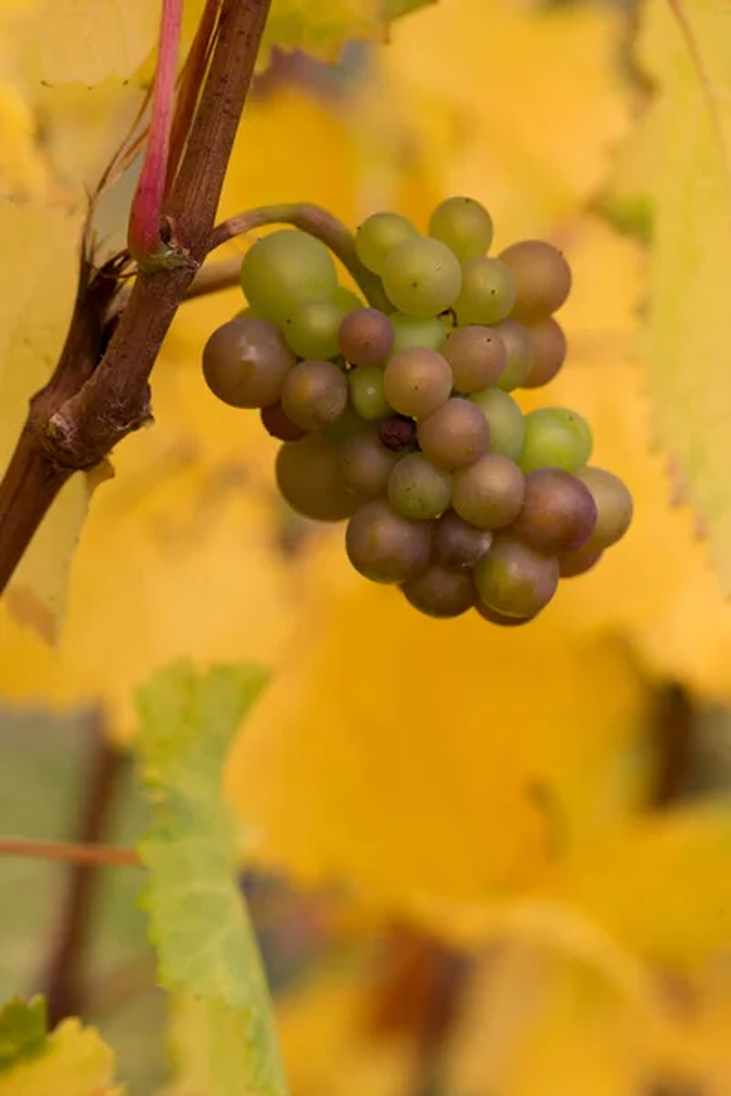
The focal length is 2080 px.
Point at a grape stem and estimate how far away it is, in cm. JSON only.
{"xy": [307, 225], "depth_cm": 31.9}
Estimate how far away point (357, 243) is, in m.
0.320
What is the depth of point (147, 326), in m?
0.285
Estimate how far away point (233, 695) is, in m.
0.395
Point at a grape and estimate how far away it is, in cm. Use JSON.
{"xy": [287, 273], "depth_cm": 31.2}
